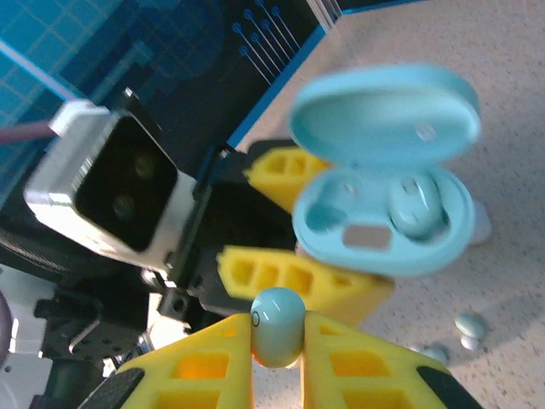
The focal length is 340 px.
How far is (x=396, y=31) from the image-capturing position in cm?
55.7

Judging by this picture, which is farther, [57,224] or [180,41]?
[180,41]

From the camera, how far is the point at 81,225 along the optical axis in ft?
0.359

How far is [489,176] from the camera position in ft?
1.069

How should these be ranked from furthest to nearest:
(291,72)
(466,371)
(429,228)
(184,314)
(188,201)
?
(291,72) → (466,371) → (188,201) → (184,314) → (429,228)

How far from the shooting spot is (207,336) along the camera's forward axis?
76mm

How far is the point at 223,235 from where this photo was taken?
0.163m

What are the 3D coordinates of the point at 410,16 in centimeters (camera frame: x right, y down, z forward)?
(23.0, -31.3, 55.6)

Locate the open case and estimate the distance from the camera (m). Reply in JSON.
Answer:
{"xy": [382, 227], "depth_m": 0.107}

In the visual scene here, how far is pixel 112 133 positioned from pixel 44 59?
21.33 inches

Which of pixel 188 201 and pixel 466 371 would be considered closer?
pixel 188 201

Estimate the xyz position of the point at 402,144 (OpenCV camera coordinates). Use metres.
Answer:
(0.044, -0.021, 0.114)

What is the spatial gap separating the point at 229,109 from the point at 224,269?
2.063 feet

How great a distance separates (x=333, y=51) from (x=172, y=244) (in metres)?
0.603

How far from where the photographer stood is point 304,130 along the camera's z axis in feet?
0.390

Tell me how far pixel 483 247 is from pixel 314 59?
0.516m

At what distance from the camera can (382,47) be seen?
1.828 feet

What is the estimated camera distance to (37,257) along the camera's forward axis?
0.582 ft
